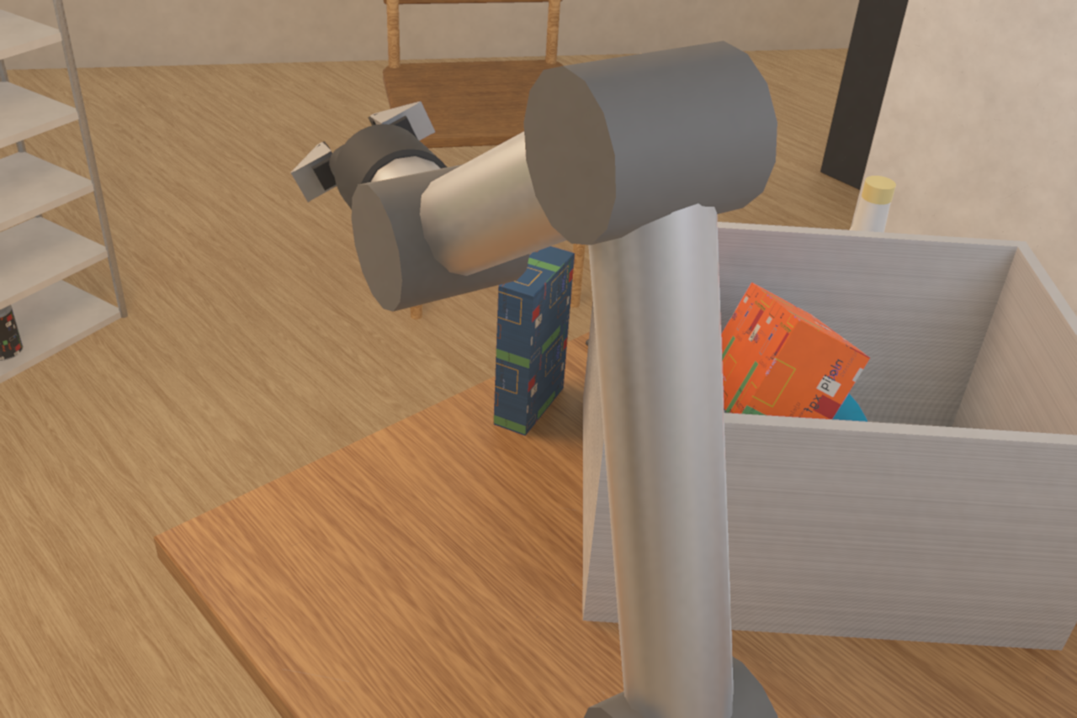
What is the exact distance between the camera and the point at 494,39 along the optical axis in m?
3.838

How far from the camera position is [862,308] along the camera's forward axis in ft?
3.406

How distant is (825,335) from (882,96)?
2.410 metres

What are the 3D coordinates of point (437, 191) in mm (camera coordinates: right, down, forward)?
(-60, -101, 638)

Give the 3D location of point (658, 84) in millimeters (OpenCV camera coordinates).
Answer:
(53, -123, 475)

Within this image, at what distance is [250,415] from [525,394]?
1264 millimetres

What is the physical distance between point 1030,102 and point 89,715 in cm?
155.3

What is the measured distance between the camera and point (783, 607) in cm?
86.9

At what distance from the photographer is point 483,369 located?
2.336 meters

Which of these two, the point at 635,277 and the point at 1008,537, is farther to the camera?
the point at 1008,537

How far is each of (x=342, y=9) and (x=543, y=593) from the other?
10.380ft

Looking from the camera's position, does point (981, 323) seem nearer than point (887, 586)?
No

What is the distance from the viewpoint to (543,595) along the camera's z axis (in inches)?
35.68

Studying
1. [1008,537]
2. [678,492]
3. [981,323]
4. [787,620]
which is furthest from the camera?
[981,323]

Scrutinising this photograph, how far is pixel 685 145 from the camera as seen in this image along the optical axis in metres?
0.475

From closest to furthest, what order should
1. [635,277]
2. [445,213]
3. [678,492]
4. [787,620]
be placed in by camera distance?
[635,277] < [678,492] < [445,213] < [787,620]

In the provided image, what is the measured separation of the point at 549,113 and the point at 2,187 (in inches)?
80.29

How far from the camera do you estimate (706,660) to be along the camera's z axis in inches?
23.16

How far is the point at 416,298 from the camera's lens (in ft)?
2.201

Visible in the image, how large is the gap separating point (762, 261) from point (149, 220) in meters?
2.175

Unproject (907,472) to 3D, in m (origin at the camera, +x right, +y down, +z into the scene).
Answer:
(0.270, 0.083, 0.780)

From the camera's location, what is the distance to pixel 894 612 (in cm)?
86.8

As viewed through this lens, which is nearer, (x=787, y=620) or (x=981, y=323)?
(x=787, y=620)
